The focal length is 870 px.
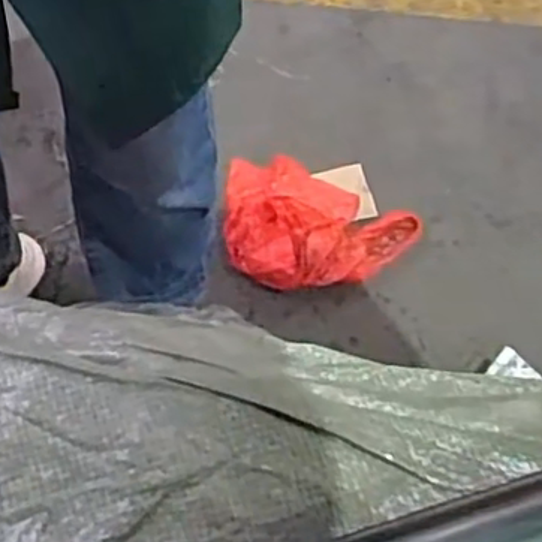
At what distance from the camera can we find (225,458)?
0.395 meters

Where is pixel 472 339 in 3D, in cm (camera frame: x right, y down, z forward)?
(23.5, 7.8, 104.1)

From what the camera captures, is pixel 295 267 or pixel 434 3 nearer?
pixel 295 267

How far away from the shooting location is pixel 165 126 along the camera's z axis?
0.635m

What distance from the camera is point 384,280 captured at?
3.604ft

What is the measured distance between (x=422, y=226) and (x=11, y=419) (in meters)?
0.805

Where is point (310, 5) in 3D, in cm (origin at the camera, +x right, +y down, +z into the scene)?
(6.0, -40.0, 128.0)

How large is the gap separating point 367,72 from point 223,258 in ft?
1.232

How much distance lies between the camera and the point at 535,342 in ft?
3.407

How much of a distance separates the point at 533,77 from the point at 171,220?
71.3 centimetres

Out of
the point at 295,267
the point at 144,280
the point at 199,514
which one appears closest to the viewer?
the point at 199,514

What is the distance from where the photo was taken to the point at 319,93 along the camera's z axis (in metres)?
1.246

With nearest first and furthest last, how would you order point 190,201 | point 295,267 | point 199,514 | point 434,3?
point 199,514, point 190,201, point 295,267, point 434,3

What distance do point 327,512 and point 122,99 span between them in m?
0.304

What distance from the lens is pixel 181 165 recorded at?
0.691m

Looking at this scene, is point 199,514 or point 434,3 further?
point 434,3

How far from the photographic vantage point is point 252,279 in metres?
1.103

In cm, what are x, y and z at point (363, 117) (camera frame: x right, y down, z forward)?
(13.3, -22.2, 124.5)

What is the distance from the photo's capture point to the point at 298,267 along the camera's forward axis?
106.9cm

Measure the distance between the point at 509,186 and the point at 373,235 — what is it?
0.197 m

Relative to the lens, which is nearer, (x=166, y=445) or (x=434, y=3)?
(x=166, y=445)

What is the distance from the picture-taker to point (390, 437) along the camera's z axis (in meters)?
0.399

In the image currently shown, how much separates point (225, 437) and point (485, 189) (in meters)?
0.832
